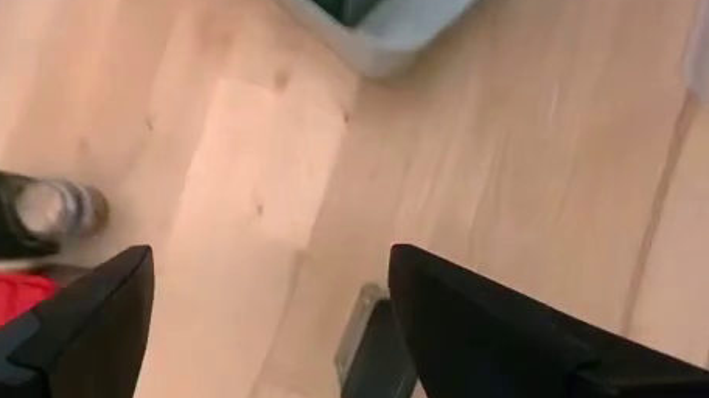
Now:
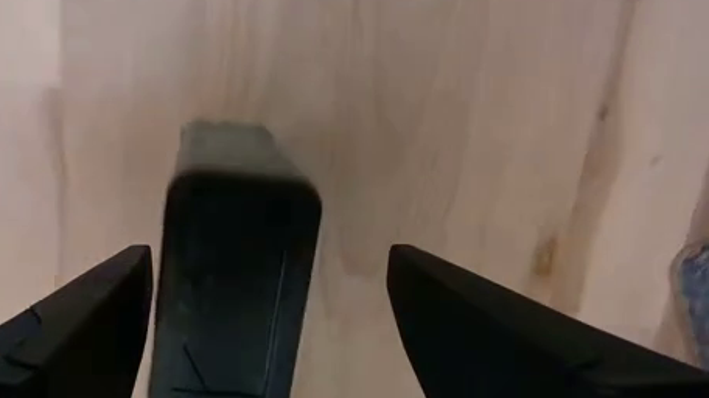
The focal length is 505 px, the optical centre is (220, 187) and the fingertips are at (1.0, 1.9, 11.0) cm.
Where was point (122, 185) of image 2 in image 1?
[321, 307]
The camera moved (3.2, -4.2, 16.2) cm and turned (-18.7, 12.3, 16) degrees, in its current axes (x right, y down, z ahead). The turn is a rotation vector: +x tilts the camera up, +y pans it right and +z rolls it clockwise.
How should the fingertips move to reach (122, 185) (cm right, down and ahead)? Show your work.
Same point in image 1: (321, 307)
Lens distortion: small
With the camera's turn undone = (321, 307) rotated by (18.7, -12.3, -16) degrees = (216, 124)
Shift in x = 216 - 122 = 94 px
Pixels from centre = 216 - 220 = -4 px
Depth = (focal length * move right - pixels from centre * move ahead) / shift = (505 * 3.2 - (-4) * 16.2) / 94 = (1616 - (-64.8)) / 94 = 1680.8 / 94 = 17.9 cm
Right of the camera = (x - centre x) * depth / focal length = (122 - 220) * 17.9 / 505 = -3.5 cm
Down from the camera = (y - centre y) * depth / focal length = (185 - 187) * 17.9 / 505 = -0.1 cm
Offset = (right, down, depth) - fingertips = (-3.5, -0.1, 17.9) - (1.0, 1.9, 11.0) = (-4.5, -2.0, 6.9) cm
Between the fingers? no
